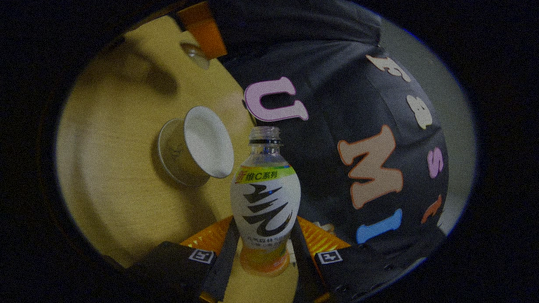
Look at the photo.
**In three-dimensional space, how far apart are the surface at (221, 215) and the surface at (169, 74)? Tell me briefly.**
28.7 centimeters or so.

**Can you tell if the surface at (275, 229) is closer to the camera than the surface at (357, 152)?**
yes

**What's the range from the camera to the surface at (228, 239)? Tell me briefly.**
Around 8.6 centimeters.

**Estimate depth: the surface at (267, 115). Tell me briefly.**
About 67.9 centimeters.

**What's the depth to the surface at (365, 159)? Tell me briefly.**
Estimated at 54.3 centimeters.

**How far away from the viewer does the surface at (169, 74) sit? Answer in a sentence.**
It's roughly 16.0 centimeters from the lens.

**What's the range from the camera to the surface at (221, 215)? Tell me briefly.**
Estimated at 18.5 centimeters.

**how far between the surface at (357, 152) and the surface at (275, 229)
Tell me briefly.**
Estimated: 61.5 centimeters.

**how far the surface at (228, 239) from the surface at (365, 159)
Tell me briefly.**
Straight line: 66.5 centimeters.

